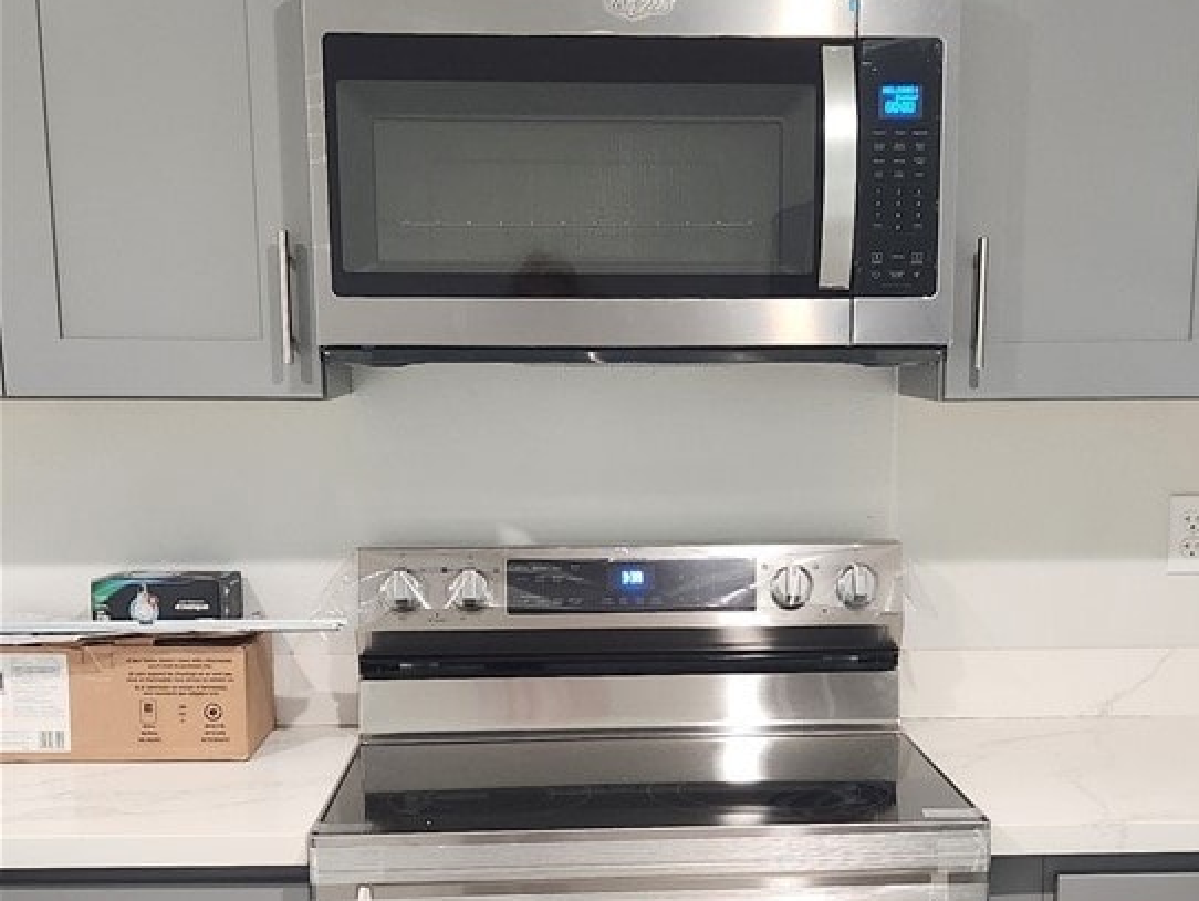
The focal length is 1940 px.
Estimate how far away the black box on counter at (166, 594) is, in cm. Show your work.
Endpoints: (89, 601), (243, 594)
Real size ≈ 19.4 cm
Size in the image = sqrt((243 - 89)^2 + (601 - 594)^2) = 154 px
Depth = focal length * real size / size in the image = 1940 * 19.4 / 154 = 244.4 cm
